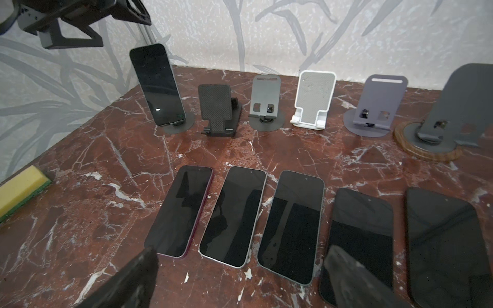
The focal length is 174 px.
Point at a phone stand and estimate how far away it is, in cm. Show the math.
Pixel: (172, 129)
Edge pixels: (166, 133), (194, 116)
Size in pixels = √((194 − 166)² + (133 − 116)²) = 33 px
True size ≈ 8.2 cm
Depth = focal length × true size / size in pixels = 174 × 8.2 / 33 = 43.2 cm
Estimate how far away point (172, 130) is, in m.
0.432
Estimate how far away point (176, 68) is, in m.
0.675
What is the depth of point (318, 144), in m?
0.343
